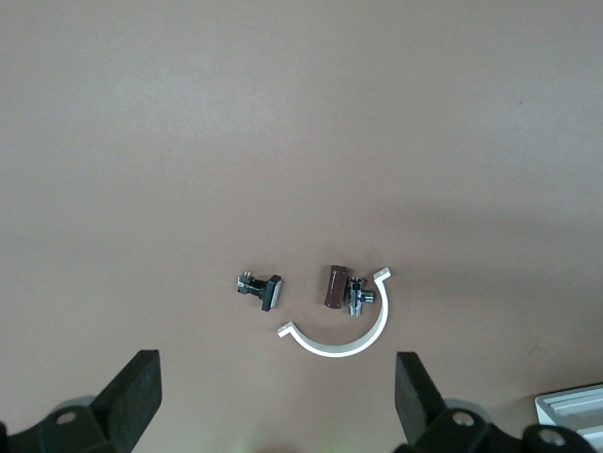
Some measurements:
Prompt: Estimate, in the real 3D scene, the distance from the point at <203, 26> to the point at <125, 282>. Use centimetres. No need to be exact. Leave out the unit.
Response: 41

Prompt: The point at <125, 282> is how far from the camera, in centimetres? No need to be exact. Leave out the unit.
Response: 65

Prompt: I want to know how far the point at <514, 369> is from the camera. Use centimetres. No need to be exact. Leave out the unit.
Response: 64

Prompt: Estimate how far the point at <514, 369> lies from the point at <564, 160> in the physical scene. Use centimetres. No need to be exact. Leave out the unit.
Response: 34

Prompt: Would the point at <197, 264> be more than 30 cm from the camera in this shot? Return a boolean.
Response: True

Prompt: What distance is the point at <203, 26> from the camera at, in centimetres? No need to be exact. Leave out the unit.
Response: 57

